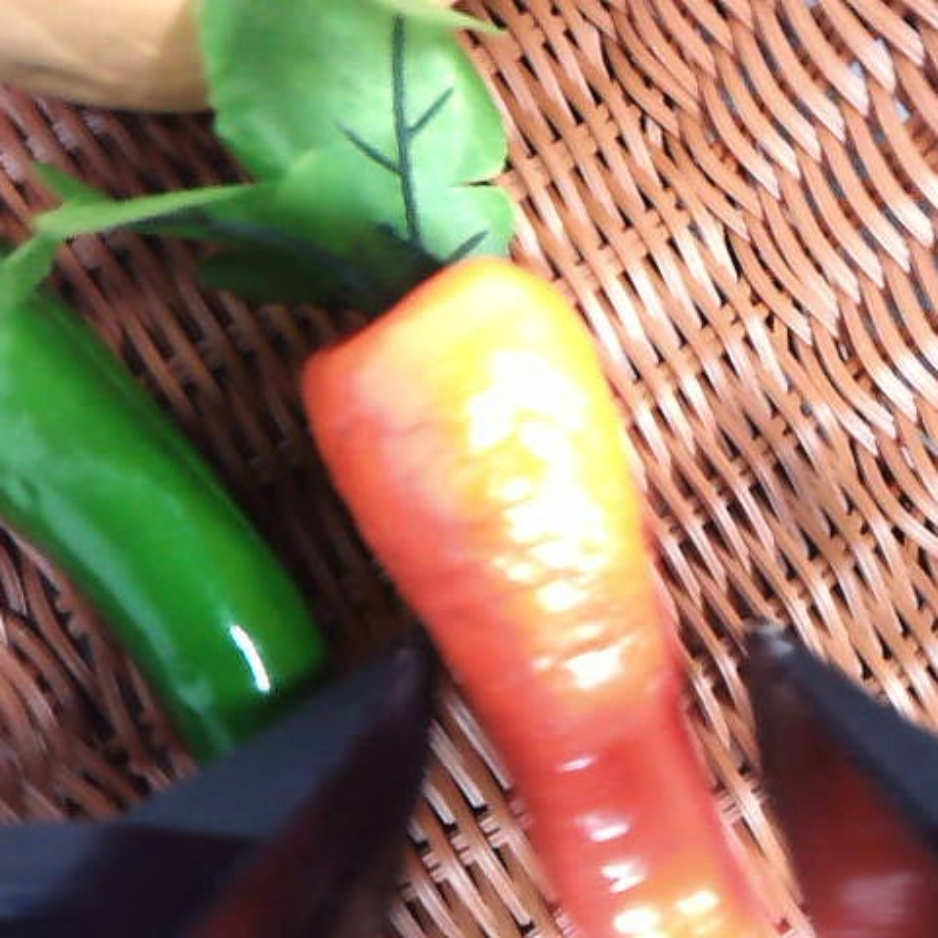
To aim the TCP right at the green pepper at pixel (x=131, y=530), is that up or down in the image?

Up

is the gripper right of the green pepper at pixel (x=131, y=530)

Yes

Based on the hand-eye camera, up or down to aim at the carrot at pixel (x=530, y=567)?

Up

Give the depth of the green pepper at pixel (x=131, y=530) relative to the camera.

Approximately 5 inches

